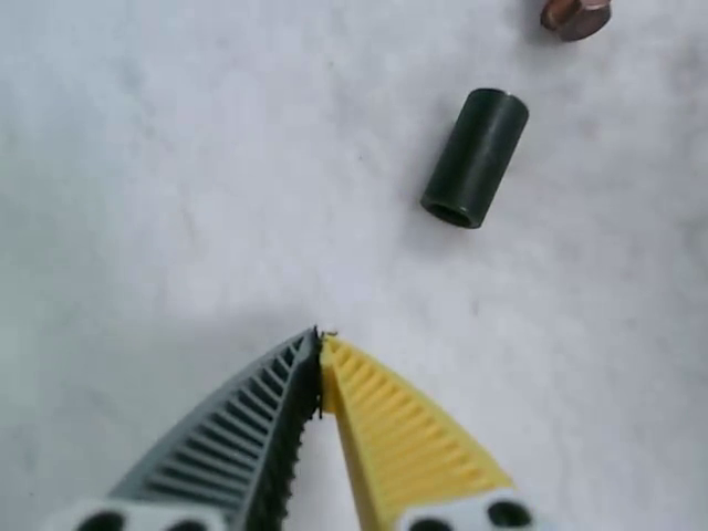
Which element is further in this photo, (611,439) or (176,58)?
(176,58)

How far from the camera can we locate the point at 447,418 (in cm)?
9.6

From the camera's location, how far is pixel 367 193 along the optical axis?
14.4 centimetres

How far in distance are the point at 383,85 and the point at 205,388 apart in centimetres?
10.1

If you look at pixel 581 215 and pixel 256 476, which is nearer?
pixel 256 476

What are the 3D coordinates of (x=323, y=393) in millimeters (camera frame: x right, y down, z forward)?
(-7, 29, 115)

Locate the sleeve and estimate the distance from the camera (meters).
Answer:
[476, 158], 0.129 meters

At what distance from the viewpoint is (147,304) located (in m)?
0.145

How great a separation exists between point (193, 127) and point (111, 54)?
0.037m

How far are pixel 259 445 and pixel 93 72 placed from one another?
0.428ft

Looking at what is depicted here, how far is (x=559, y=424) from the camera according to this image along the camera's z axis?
13.1cm

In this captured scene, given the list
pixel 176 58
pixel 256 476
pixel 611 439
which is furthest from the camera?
pixel 176 58

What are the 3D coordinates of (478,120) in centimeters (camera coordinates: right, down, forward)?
(3.2, -3.8, 13.1)

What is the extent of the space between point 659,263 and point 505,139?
5.3 cm

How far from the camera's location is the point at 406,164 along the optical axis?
0.144 m

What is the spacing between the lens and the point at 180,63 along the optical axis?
154 mm

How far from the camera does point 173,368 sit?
0.465ft

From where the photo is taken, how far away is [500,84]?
14.4 centimetres
